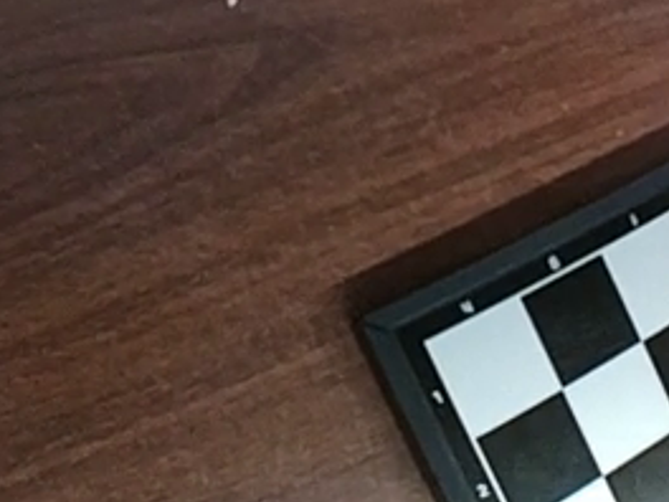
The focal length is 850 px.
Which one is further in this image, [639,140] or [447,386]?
[639,140]

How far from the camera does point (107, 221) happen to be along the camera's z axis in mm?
252

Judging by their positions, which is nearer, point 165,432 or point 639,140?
point 165,432

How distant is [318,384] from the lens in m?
0.26

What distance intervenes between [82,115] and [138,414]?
0.09m

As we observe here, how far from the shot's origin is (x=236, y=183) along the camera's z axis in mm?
260

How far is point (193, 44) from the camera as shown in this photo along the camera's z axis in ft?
0.86

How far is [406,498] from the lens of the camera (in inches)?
10.14

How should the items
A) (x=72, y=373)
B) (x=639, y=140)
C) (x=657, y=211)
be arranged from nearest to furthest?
(x=72, y=373) < (x=657, y=211) < (x=639, y=140)

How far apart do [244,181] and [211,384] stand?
6.2cm

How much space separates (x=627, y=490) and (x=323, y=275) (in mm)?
118

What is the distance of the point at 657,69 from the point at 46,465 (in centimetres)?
24.7

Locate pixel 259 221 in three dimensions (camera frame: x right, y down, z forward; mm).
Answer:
(-23, -9, 260)

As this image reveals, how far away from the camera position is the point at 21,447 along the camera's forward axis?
0.24 m

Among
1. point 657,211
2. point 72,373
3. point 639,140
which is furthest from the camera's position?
point 639,140

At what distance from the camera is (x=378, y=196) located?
268 millimetres

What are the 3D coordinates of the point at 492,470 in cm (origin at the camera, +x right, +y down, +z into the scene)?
(4.6, 6.6, 24.7)

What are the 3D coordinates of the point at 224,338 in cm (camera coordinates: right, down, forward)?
(-3.3, 2.6, 25.4)

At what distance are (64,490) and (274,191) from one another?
11.2 centimetres

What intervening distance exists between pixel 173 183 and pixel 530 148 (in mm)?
117

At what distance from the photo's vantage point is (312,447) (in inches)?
10.03

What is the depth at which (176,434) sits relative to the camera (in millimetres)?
248
